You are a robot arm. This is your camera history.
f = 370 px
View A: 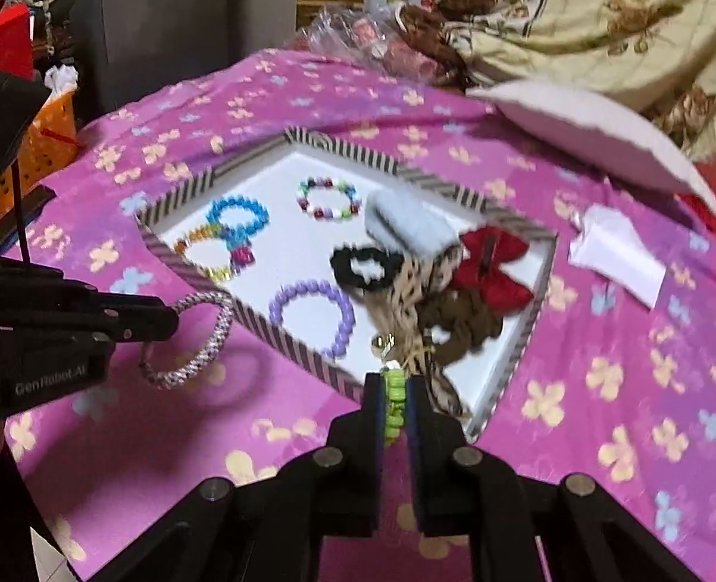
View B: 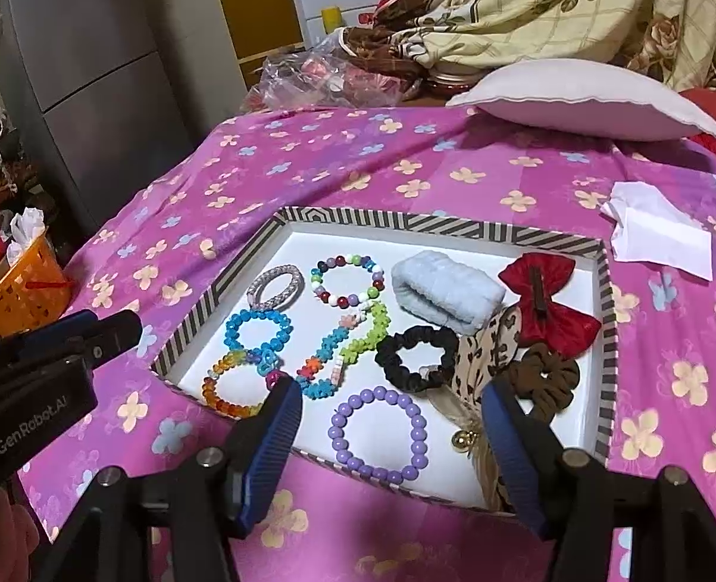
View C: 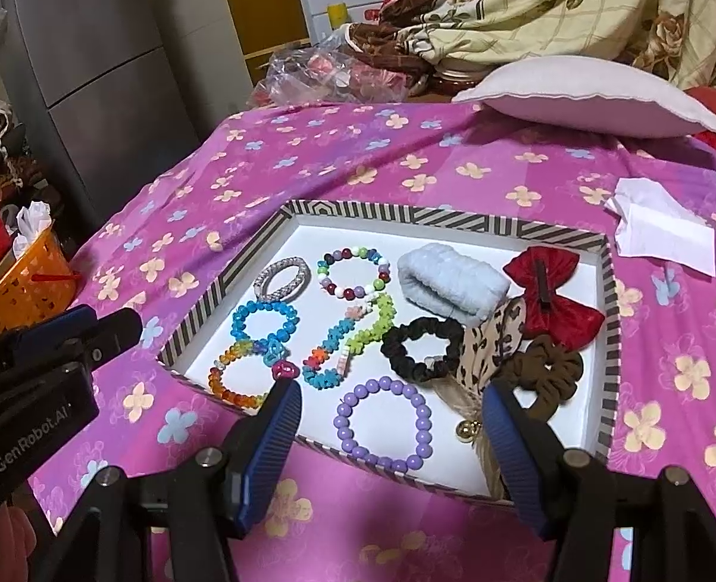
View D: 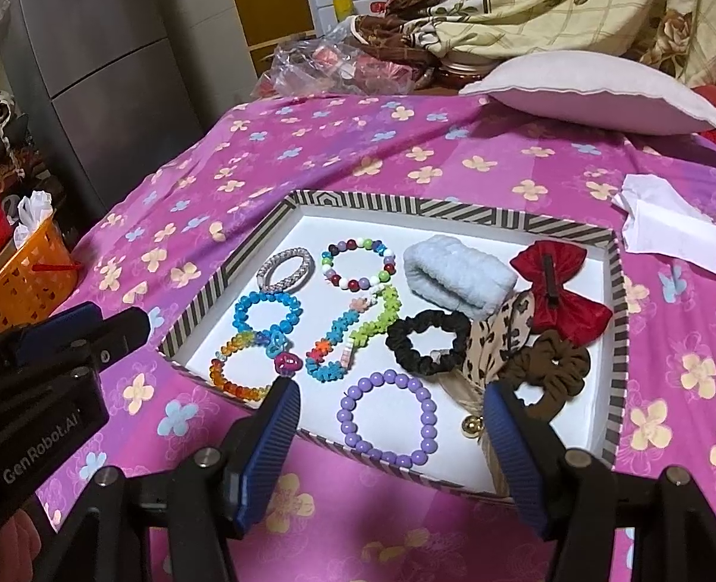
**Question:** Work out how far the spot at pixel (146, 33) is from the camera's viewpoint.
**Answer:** 0.934 m

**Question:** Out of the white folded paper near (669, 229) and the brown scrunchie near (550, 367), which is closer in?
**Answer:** The brown scrunchie

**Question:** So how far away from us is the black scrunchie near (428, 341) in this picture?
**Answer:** 0.265 m

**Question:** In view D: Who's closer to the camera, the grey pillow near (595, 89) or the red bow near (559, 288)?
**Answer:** The red bow

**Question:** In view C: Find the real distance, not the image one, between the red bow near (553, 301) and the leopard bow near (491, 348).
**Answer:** 0.076 m

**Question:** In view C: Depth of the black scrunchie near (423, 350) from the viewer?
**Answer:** 0.267 m

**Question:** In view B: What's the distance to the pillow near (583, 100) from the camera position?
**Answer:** 0.357 m

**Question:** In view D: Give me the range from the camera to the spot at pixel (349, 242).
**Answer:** 0.351 m

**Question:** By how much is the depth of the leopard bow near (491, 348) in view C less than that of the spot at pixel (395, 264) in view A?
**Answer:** 0.055 m

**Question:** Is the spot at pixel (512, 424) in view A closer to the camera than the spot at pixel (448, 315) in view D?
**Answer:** Yes

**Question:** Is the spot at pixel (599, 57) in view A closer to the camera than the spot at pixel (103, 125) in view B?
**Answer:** Yes

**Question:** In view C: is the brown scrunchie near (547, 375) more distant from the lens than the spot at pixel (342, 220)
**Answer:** No

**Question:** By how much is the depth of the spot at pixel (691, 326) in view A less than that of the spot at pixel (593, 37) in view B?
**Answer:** 0.226 m

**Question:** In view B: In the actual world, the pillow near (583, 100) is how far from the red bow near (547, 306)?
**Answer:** 0.318 m

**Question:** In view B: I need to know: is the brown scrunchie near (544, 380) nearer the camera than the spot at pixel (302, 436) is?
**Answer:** Yes

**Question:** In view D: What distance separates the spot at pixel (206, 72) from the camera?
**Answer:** 1.400 m

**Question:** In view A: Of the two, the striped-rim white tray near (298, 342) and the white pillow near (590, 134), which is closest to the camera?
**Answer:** The striped-rim white tray

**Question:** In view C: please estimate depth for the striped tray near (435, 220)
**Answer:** 0.331 m

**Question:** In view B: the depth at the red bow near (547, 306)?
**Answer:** 0.245 m

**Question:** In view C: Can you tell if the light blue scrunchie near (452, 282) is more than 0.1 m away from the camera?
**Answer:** Yes

